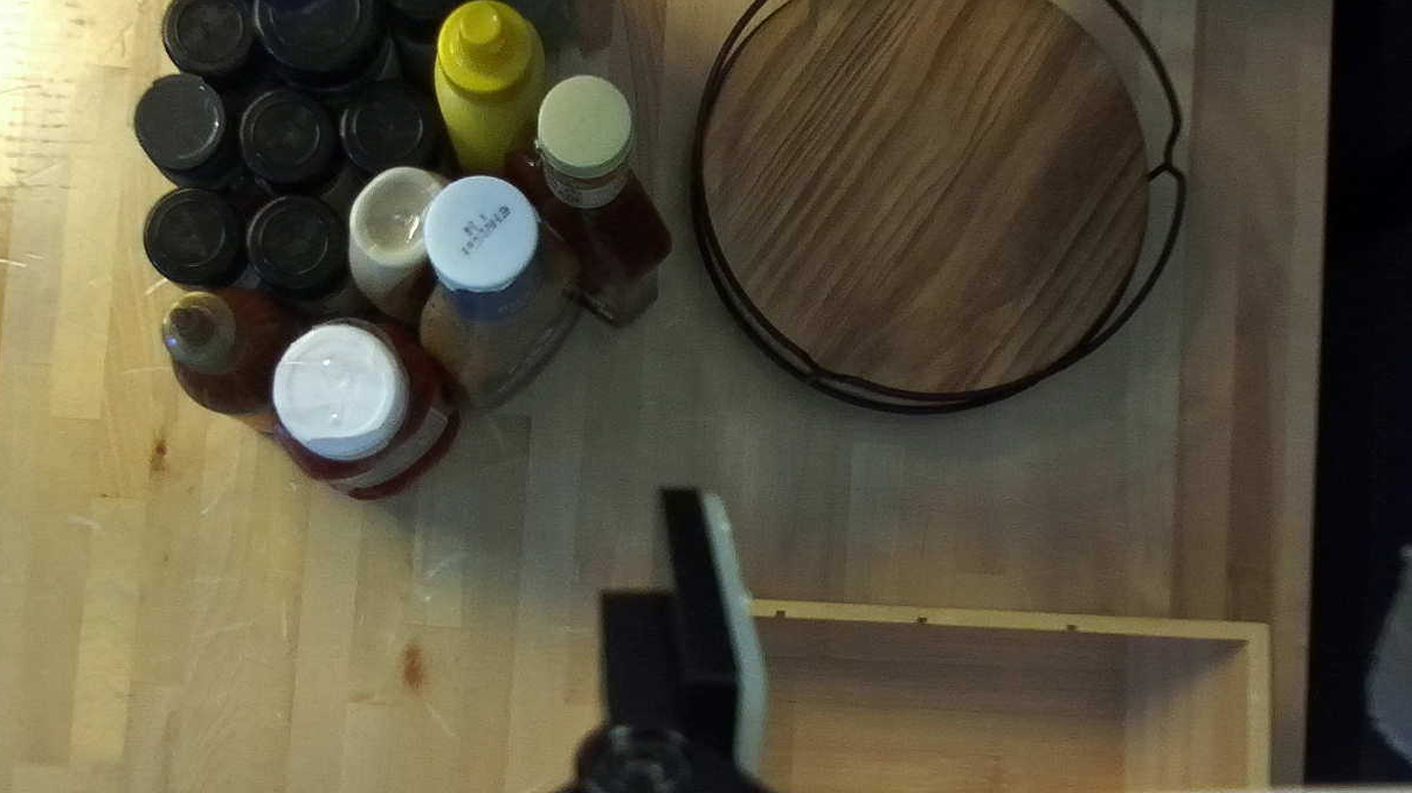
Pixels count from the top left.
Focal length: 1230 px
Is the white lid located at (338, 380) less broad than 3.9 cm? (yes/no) No.
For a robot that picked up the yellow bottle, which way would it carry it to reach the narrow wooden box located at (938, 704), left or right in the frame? Right.
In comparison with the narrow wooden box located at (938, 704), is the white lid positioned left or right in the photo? Left.
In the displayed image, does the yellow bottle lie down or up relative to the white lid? Up.
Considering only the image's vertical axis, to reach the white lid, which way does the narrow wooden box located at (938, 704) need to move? Up.
